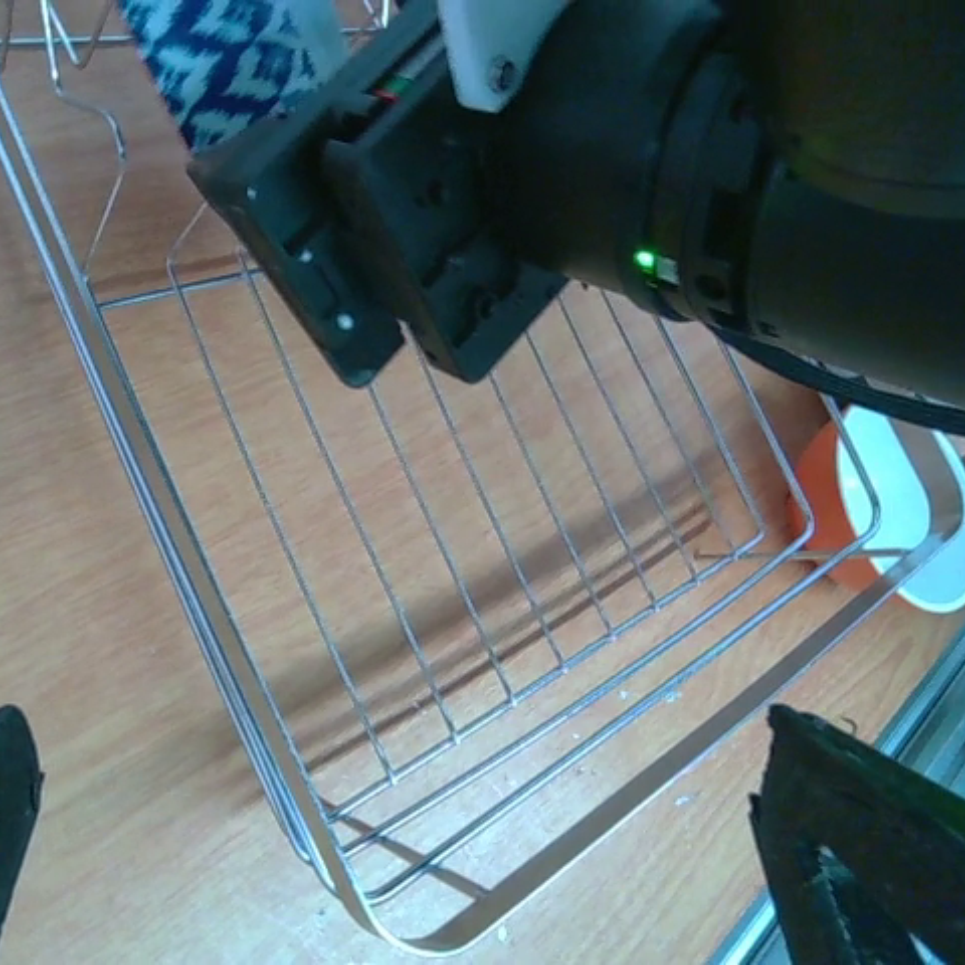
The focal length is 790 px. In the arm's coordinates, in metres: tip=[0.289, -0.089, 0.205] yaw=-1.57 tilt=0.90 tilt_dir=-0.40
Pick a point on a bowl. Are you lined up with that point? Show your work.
Bowl: at (947, 582)
Spot straight below the gripper: (133, 761)
Offset right in the picture ≈ 0.390 m
Offset up in the picture ≈ 0.093 m
Picture right, in the arm's axes = (cos(yaw), sin(yaw)) = (cos(-1.57), sin(-1.57)) = (0.001, -1.000)
Picture up, in the arm's axes = (-sin(yaw), cos(yaw)) = (1.000, 0.001)
Move = offset right · picture right + offset up · picture up = 0.390 · (0.001, -1.000) + 0.093 · (1.000, 0.001) = (0.093, -0.390) m
Target = tip + move = (0.289, -0.089) + (0.093, -0.390) = (0.382, -0.479) m
Distance to move = √(0.093² + (-0.390)²) = 0.401 m
Lined up (within 0.02 m)? 0.401 ≥ 0.02, so no
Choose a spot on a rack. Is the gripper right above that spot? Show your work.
Rack: at (519, 571)
Spot straight below the gripper: (133, 761)
Offset right in the picture ≈ 0.156 m
Offset up in the picture ≈ 0.082 m
Picture right, in the arm's axes = (cos(yaw), sin(yaw)) = (cos(-1.57), sin(-1.57)) = (0.001, -1.000)
Picture up, in the arm's axes = (-sin(yaw), cos(yaw)) = (1.000, 0.001)
Move = offset right · picture right + offset up · picture up = 0.156 · (0.001, -1.000) + 0.082 · (1.000, 0.001) = (0.082, -0.156) m
Target = tip + move = (0.289, -0.089) + (0.082, -0.156) = (0.371, -0.245) m
Distance to move = √(0.082² + (-0.156)²) = 0.176 m
Lined up (within 0.02 m)? 0.176 ≥ 0.02, so no
